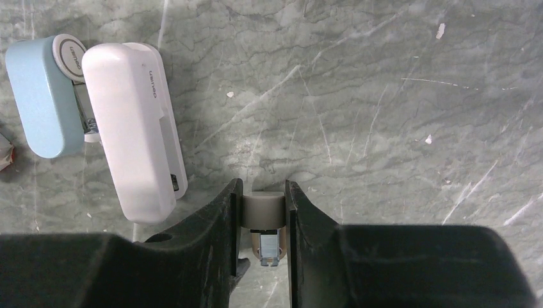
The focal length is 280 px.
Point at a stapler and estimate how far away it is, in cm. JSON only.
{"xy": [123, 67], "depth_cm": 13.5}
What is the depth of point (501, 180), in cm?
19.5
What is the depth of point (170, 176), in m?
0.171
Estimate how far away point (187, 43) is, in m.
0.166
